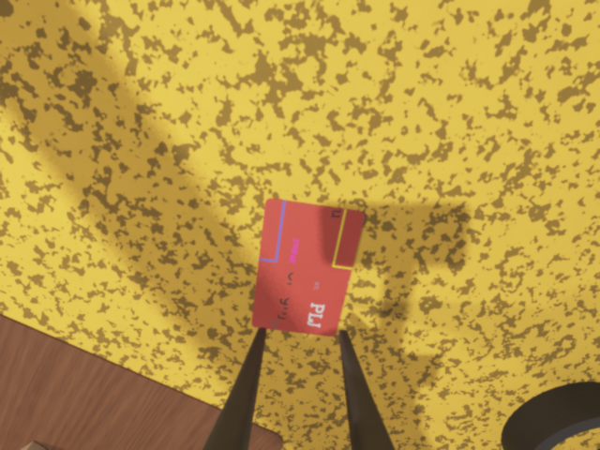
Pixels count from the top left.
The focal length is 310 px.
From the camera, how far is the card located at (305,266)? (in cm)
18 centimeters
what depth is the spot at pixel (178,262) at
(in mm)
179 millimeters
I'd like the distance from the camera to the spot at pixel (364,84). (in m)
0.14 meters
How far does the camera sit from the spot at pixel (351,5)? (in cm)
13 centimeters
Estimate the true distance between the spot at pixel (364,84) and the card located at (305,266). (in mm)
99 millimeters
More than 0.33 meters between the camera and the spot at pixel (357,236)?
No
